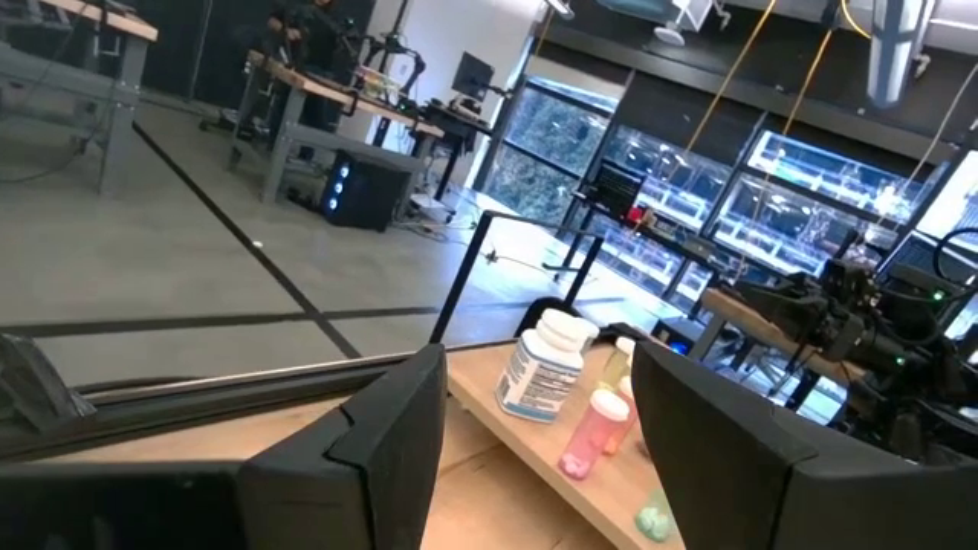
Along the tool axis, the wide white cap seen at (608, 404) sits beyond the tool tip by 190 mm.
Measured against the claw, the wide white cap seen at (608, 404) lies right.
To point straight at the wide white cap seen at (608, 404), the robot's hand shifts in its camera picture down.
